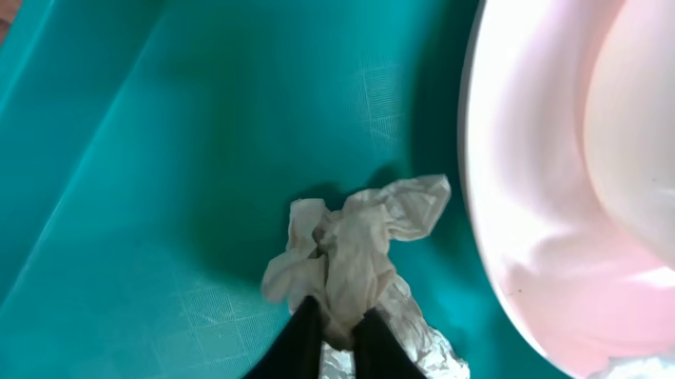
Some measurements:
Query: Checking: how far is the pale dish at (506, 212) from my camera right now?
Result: 96 millimetres
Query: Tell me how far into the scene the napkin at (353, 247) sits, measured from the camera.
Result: 89 millimetres
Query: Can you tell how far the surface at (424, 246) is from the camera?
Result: 105 millimetres
